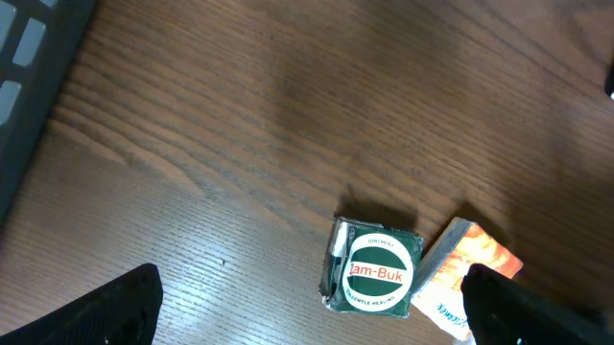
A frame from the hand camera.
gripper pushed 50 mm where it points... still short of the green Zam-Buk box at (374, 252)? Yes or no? Yes
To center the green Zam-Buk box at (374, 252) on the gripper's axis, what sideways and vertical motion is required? You'd move 46 mm right and 71 mm down.
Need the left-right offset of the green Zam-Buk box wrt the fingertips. Roughly 46 mm right for the green Zam-Buk box.
